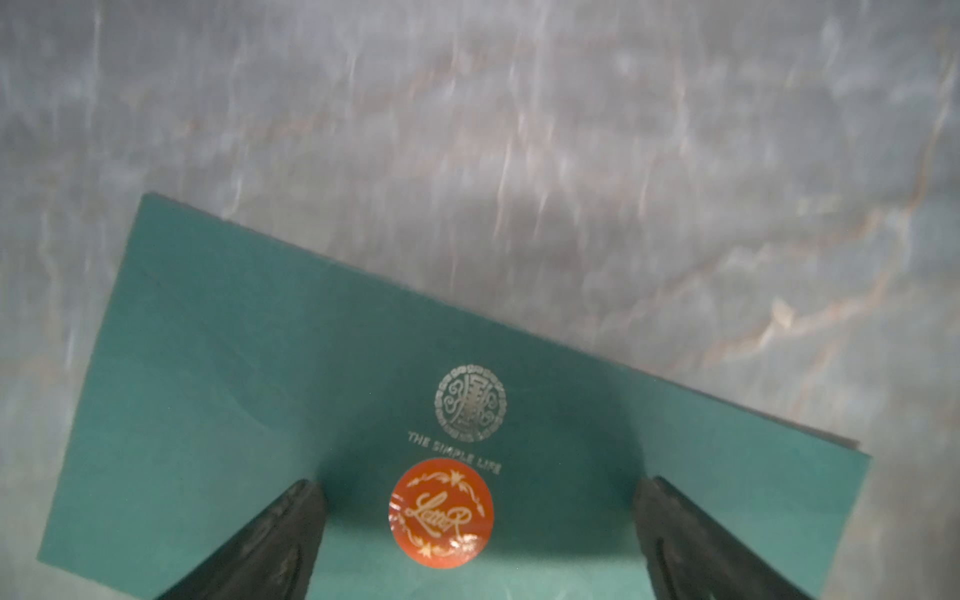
In gripper coordinates, how is the dark green envelope offset from the fingertips? Use cm. Answer in JSON. Use signs: + is right and up and forward. -> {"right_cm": -6, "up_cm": 3, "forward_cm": 2}
How far away from the fingertips is the red seal sticker? Use cm. Answer in JSON. -> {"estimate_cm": 1}
